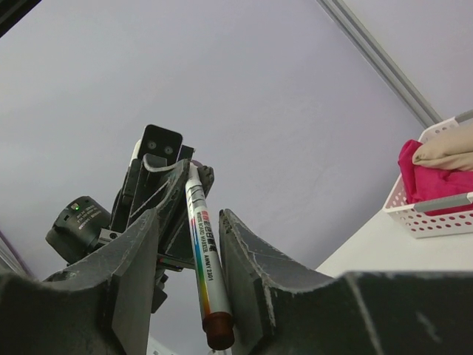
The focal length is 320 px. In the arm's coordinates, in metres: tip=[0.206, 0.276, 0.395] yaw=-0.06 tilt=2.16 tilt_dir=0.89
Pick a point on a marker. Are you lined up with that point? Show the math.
Marker: pixel (217, 323)
Where the gripper would land if lowered straight down: (194, 221)
Error right in the picture ~ -0.011 m (as if seen from straight overhead; perspective puts the point's pixel right of the landing spot)
Error up in the picture ~ -0.048 m
Picture right, in the arm's axes = (cos(yaw), sin(yaw)) = (cos(-0.06), sin(-0.06)) = (0.998, -0.060)
Picture up, in the arm's axes = (-sin(yaw), cos(yaw)) = (0.060, 0.998)
Move = error right * picture right + error up * picture up = -0.011 * (0.998, -0.060) + (-0.048) * (0.060, 0.998) = (-0.014, -0.047) m
Target = tip + move = (0.206, 0.276) + (-0.014, -0.047) = (0.192, 0.229) m
Distance to move = sqrt((-0.014)**2 + (-0.047)**2) = 0.049 m
Lined up (within 0.02 m)? 0.049 >= 0.02, so no
